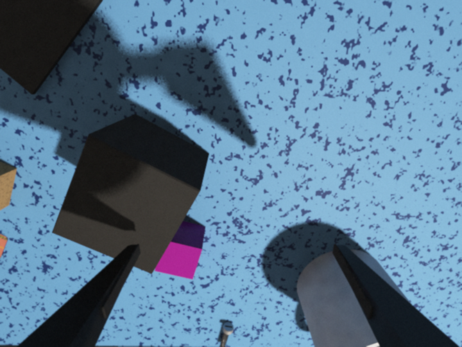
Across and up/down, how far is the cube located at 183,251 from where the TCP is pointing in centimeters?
left by 4.0, down by 4.3
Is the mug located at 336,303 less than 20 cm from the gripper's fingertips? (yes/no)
Yes
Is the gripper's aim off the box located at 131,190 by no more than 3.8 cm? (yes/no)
No
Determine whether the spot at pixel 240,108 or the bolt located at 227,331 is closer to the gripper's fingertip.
spot at pixel 240,108
